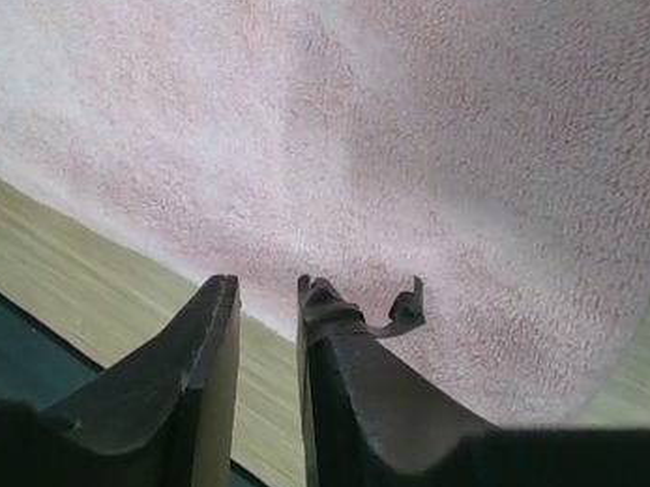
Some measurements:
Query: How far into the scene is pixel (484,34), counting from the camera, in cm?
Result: 15.0cm
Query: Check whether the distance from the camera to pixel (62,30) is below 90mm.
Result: No
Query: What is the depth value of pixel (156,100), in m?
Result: 0.217m
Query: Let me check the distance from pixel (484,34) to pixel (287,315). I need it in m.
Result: 0.113m
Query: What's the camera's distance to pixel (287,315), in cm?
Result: 23.1cm
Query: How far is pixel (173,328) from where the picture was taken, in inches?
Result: 4.3in
